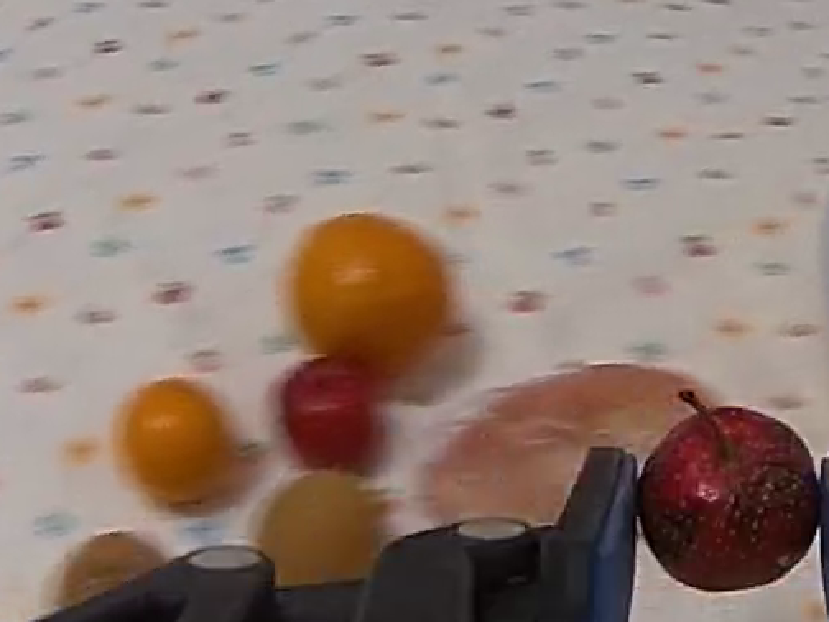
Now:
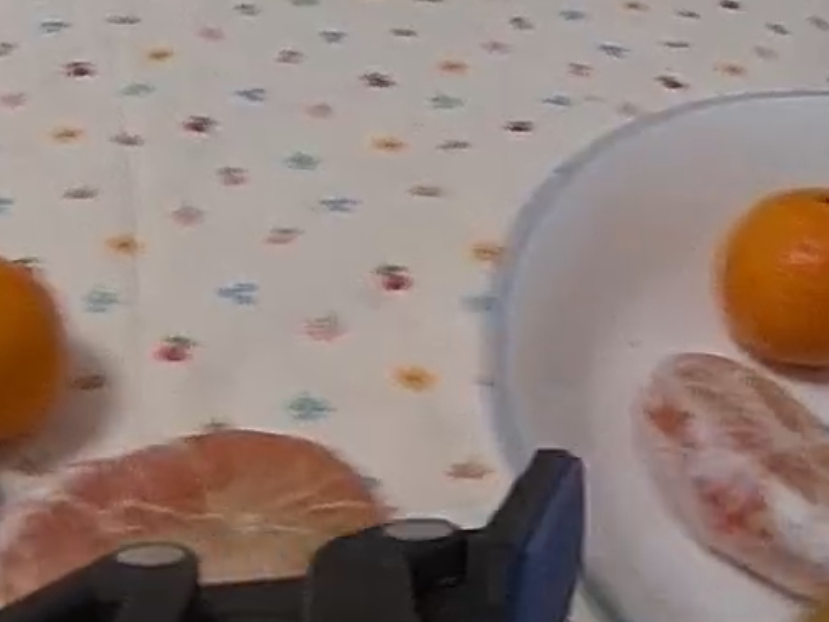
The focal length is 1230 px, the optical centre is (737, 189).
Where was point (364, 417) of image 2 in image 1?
[698, 358]
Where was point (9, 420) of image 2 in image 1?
[400, 359]
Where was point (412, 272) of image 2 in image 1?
[714, 241]
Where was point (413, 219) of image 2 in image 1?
[706, 197]
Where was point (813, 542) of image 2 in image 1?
out of view
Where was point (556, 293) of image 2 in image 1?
out of view
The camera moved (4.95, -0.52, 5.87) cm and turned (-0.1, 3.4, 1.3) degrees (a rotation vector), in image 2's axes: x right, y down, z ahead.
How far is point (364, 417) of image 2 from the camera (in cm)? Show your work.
Same point in image 1: (698, 358)
Lens distortion: too large to triangulate
Depth by eye ≈ 24.0 cm
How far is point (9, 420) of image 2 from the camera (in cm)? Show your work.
Same point in image 1: (400, 359)
Lens distortion: too large to triangulate
Depth by eye ≈ 19.5 cm
